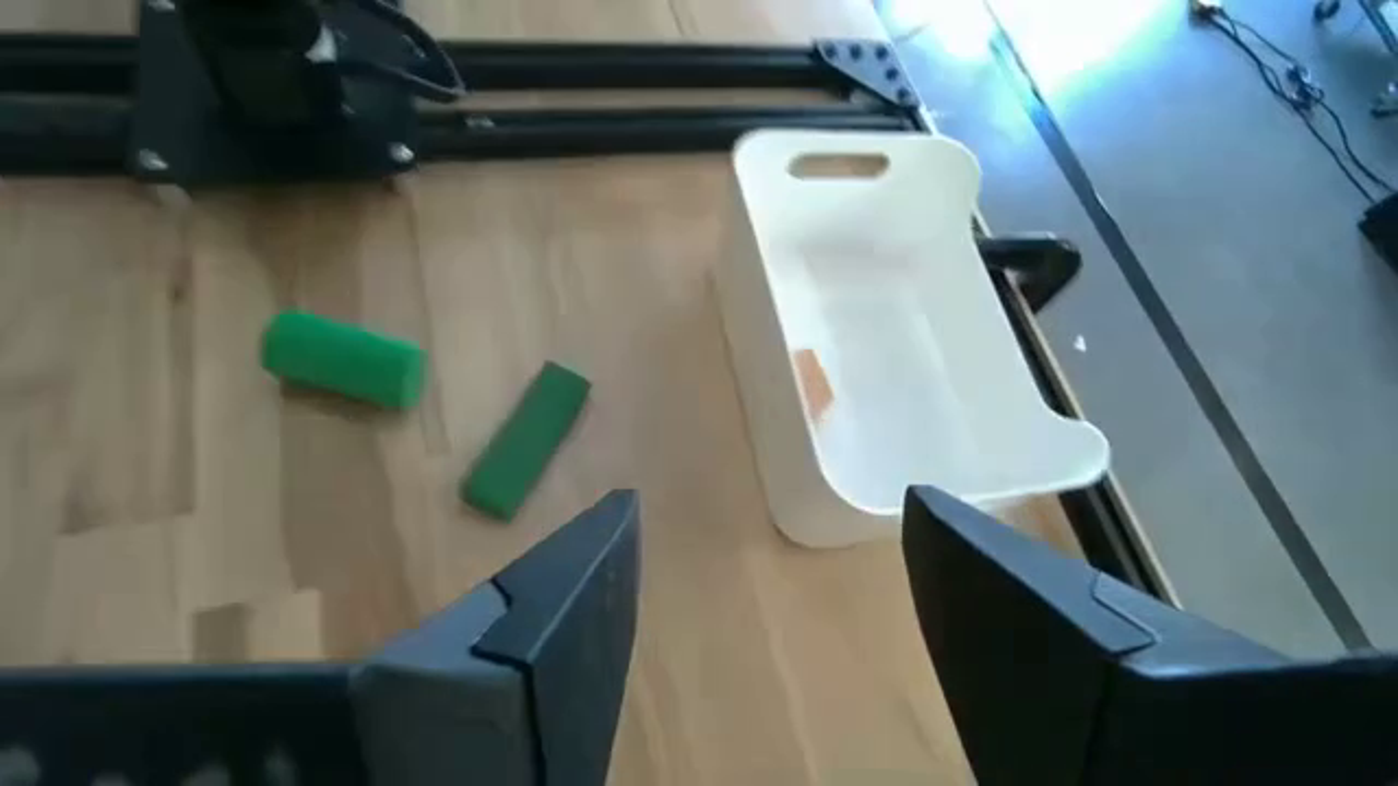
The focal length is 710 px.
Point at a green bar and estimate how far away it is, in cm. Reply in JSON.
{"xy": [527, 439], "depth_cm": 32.1}
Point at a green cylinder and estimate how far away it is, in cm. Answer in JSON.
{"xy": [346, 359], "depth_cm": 30.6}
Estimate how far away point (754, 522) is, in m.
0.34
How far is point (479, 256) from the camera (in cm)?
37.2
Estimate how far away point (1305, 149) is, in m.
2.37
